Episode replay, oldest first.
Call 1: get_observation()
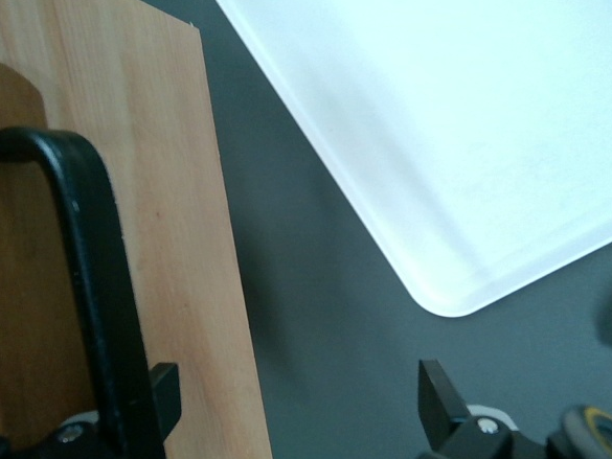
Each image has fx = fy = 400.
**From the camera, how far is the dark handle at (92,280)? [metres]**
approx. 0.097 meters

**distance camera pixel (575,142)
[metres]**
approx. 0.271 meters

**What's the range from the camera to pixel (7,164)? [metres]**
approx. 0.118 meters

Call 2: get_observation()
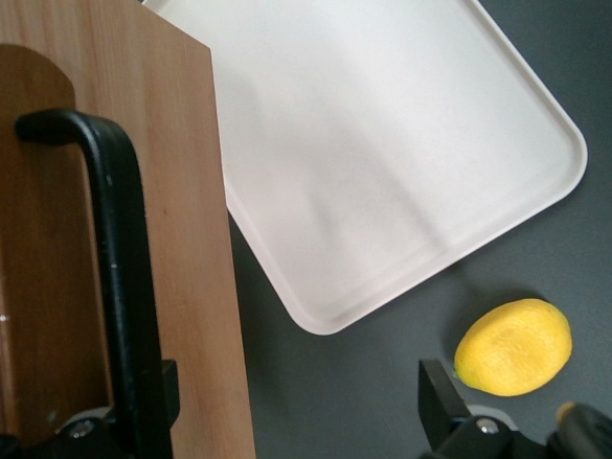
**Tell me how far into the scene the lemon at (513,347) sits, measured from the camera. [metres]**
approx. 0.272 meters

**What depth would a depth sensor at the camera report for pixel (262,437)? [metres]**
approx. 0.402 meters

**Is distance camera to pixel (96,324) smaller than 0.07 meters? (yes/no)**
no

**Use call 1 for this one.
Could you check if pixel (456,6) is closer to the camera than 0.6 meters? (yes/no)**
yes

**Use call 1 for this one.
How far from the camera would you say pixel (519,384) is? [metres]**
approx. 0.314 meters

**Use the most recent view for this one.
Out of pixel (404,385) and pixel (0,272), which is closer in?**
pixel (0,272)

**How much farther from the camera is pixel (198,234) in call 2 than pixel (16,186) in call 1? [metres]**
0.079 meters

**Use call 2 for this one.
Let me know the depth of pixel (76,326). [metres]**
approx. 0.130 meters

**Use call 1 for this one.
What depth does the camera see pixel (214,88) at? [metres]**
approx. 0.393 meters

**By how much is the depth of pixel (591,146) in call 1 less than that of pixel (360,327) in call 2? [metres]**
0.086 meters

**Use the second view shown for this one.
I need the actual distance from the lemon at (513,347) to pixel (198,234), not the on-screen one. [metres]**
approx. 0.223 meters

